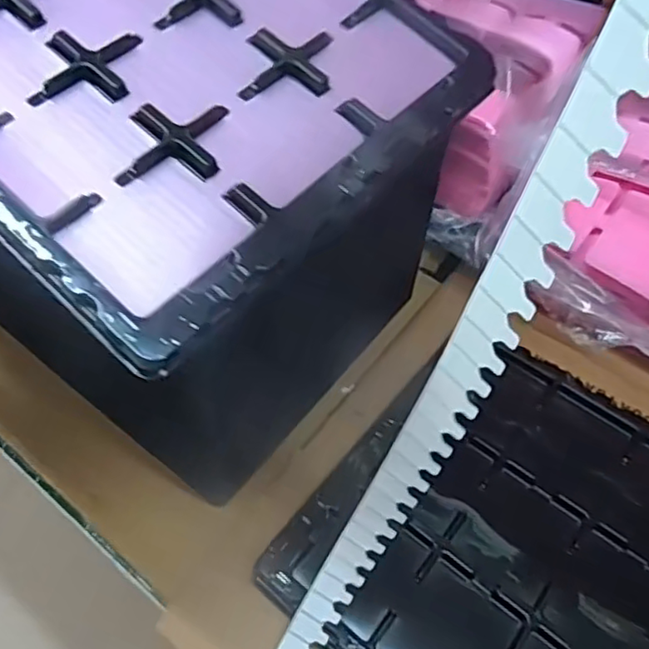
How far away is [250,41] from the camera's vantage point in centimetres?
41.7

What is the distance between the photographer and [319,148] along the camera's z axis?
0.394 meters

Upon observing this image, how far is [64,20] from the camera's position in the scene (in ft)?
1.272

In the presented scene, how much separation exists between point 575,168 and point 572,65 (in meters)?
0.508

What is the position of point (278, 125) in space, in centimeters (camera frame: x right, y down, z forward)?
(-3.3, -13.0, 39.6)

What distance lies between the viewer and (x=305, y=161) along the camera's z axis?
15.22 inches

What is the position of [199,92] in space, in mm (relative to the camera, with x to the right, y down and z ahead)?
(-84, -151, 391)

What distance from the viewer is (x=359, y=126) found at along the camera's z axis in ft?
1.324

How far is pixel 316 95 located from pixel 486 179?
254 millimetres

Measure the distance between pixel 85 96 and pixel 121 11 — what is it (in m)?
0.078

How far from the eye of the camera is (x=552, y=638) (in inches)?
19.13

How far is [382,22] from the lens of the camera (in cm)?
45.1

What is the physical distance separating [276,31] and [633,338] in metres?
0.376

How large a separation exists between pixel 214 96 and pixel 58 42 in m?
0.106

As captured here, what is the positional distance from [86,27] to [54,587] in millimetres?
1098

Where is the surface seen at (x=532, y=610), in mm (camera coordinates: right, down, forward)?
(155, 220, 492)

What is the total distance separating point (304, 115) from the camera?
15.86 inches

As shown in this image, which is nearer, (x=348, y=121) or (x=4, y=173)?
(x=4, y=173)

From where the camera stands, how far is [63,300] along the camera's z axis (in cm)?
31.0
